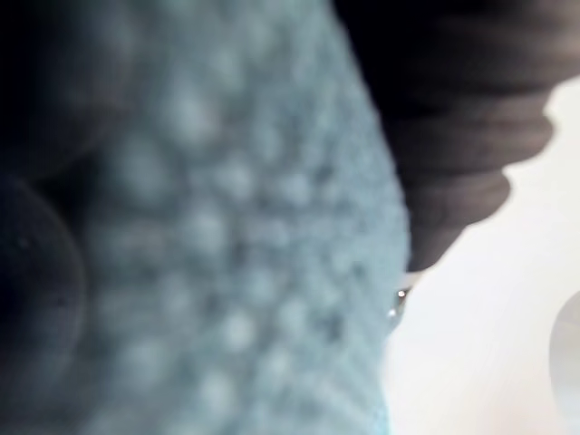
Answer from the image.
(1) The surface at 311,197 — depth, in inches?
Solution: The estimated depth of the surface at 311,197 from the camera is 2.6 in.
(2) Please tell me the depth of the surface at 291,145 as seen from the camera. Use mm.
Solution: The surface at 291,145 sits 63 mm from the camera.
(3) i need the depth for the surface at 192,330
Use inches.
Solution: In camera coordinates, the surface at 192,330 has a depth of 2.6 in.
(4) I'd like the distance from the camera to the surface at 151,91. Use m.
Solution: The surface at 151,91 sits 0.044 m from the camera.
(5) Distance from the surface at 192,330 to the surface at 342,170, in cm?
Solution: Measured in 3D, the distance from the surface at 342,170 to the surface at 192,330 is 5.5 cm.
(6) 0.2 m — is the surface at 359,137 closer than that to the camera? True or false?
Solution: true
